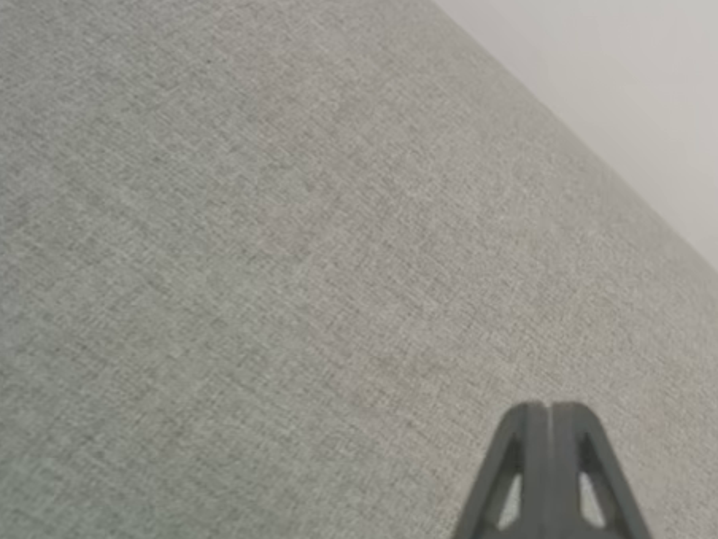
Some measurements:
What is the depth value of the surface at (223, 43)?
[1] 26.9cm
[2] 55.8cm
1
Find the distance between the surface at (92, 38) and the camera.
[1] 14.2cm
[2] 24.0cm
2
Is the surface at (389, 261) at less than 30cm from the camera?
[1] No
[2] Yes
2
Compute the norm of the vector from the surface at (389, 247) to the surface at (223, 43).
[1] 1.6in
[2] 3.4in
2
